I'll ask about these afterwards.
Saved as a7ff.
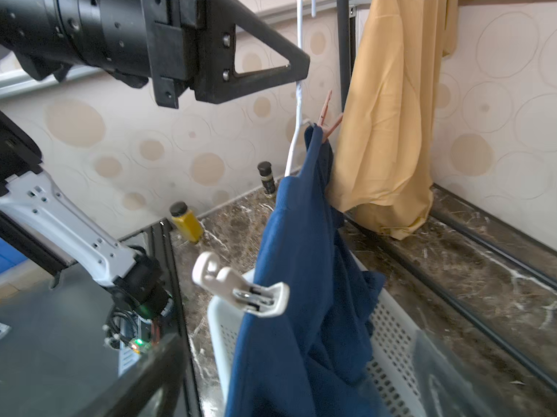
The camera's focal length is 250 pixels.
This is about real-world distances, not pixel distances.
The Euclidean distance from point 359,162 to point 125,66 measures 0.221 m.
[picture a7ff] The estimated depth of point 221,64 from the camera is 0.180 m.
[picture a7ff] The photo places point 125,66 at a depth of 0.179 m.
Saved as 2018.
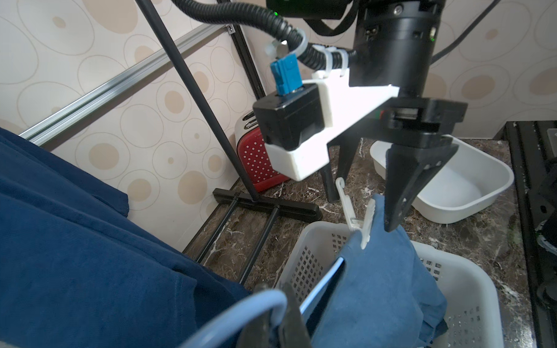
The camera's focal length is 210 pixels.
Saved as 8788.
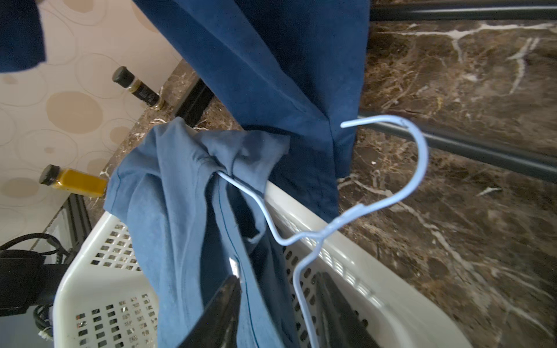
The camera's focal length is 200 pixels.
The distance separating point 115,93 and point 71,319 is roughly 0.537 m.
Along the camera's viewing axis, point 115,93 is 0.550 m out.
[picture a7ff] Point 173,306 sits 0.568 m from the camera.
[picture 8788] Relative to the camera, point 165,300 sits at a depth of 0.185 m.
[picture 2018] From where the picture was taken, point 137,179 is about 0.537 m away.
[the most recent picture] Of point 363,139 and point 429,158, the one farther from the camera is point 363,139.
